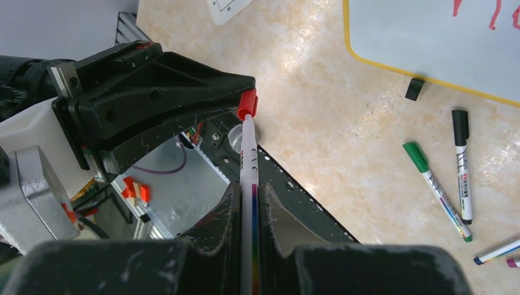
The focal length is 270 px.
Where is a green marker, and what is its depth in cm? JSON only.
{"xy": [412, 149], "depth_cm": 32.8}
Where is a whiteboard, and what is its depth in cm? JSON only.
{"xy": [444, 41], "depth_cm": 23.5}
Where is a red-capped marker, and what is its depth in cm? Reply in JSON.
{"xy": [248, 104], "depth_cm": 19.9}
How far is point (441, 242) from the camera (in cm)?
35.0
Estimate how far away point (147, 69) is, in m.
0.194
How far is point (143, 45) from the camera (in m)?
0.205
